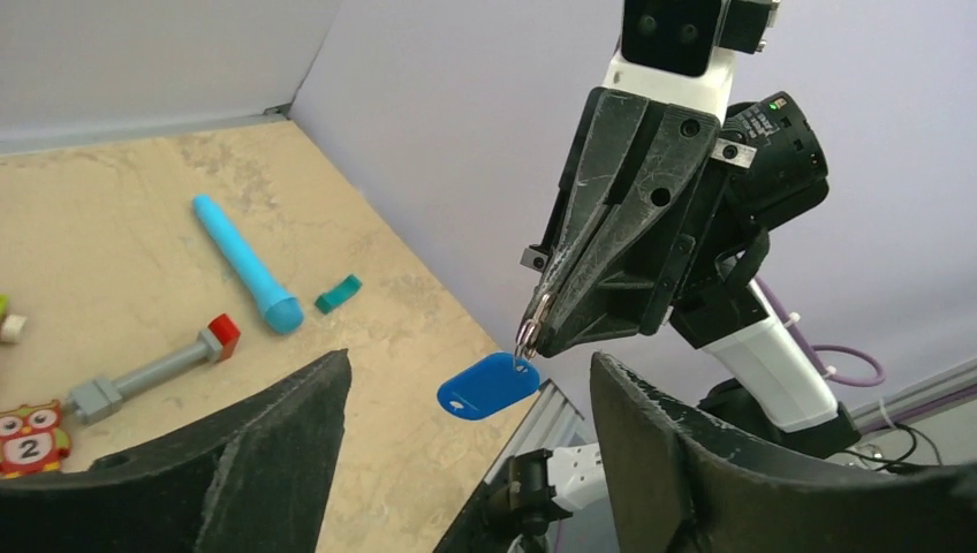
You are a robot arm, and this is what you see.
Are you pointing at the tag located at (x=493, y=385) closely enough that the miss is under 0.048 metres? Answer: yes
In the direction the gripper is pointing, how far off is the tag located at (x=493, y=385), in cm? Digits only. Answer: 0.9
